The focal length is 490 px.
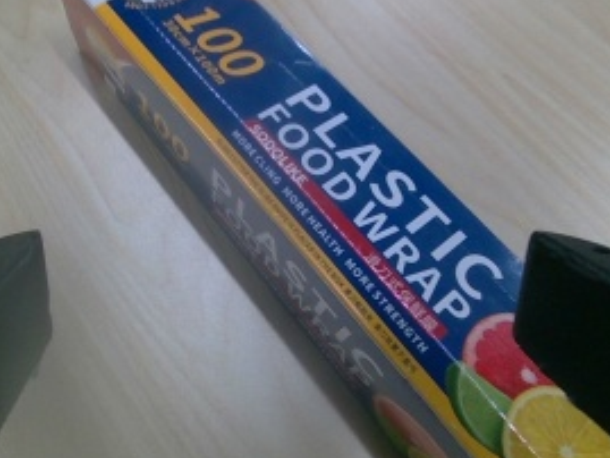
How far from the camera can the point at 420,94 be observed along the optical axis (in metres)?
0.23

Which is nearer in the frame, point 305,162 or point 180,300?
point 305,162

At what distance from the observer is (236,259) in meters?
0.19

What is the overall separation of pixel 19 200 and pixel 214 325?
95 mm

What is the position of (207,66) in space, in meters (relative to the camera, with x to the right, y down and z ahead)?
(-0.032, -0.054, 0.160)

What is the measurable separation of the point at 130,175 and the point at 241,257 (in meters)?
0.06

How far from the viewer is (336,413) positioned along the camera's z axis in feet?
0.57

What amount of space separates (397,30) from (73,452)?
0.23 metres

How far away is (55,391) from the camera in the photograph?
0.16 meters

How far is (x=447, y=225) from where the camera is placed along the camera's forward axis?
0.15 meters

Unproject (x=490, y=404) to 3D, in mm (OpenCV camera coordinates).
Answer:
(46, 44, 132)

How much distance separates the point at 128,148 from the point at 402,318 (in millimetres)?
134

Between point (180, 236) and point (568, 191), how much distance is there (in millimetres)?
160

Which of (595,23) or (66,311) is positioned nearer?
(66,311)

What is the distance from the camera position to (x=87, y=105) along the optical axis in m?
0.21

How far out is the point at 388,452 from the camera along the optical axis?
173 mm

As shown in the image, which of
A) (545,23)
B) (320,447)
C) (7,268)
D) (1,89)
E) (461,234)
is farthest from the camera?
(545,23)

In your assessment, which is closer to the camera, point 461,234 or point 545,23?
point 461,234

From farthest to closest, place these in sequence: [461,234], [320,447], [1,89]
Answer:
[1,89]
[320,447]
[461,234]

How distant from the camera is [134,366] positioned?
0.559 feet

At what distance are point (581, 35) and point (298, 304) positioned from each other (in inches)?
7.78

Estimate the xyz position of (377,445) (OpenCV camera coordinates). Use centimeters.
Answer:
(2.4, 7.3, 17.3)

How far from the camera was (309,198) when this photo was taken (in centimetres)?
14.6
